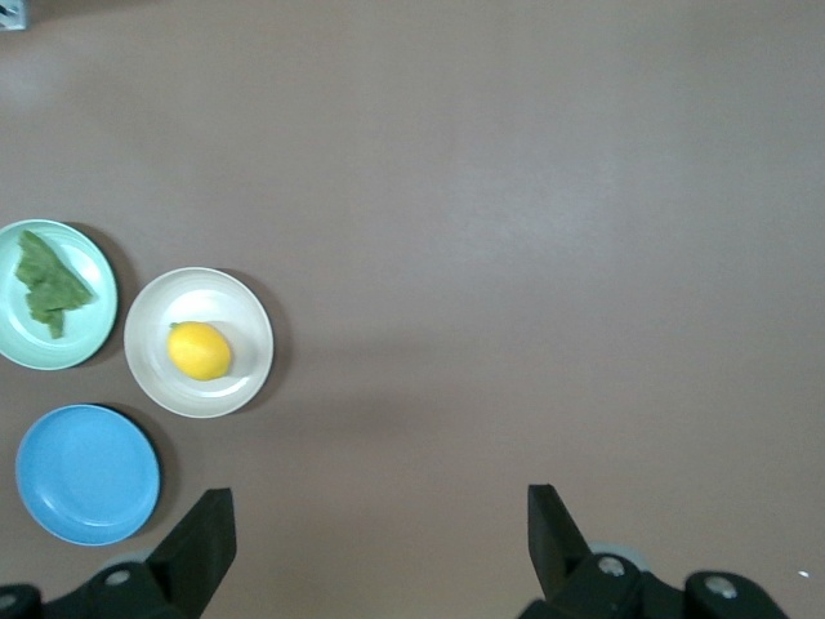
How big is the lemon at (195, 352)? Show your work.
Actual size ≈ 7.3 cm
Opposite edges: (168, 352), (231, 352)
Apparent size = 231 − 168 = 63 px
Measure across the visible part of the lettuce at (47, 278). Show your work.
Actual size ≈ 7.0 cm
Opposite edges: (25, 299), (63, 264)
Apparent size = √((63 − 25)² + (299 − 264)²) = 52 px
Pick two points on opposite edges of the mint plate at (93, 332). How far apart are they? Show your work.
Actual size ≈ 19.6 cm
Opposite edges: (59, 222), (59, 369)
Apparent size = 369 − 222 = 147 px
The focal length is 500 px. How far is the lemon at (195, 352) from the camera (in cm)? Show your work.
Distance from the camera = focal length × actual size / apparent size = 500 × 7.3 / 63 = 57.9 cm
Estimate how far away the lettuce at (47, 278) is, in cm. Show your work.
Distance from the camera = focal length × actual size / apparent size = 500 × 7.0 / 52 = 67.3 cm
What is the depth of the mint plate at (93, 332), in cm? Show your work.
Distance from the camera = focal length × actual size / apparent size = 500 × 19.6 / 147 = 66.7 cm
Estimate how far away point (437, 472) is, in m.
0.67
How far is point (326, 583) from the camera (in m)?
0.69
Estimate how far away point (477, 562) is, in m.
0.67
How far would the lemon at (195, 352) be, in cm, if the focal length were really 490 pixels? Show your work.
Distance from the camera = focal length × actual size / apparent size = 490 × 7.3 / 63 = 56.8 cm
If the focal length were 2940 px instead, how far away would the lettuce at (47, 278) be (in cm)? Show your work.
Distance from the camera = focal length × actual size / apparent size = 2940 × 7.0 / 52 = 395.8 cm
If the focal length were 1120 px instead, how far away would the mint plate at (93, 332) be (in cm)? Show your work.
Distance from the camera = focal length × actual size / apparent size = 1120 × 19.6 / 147 = 149.3 cm
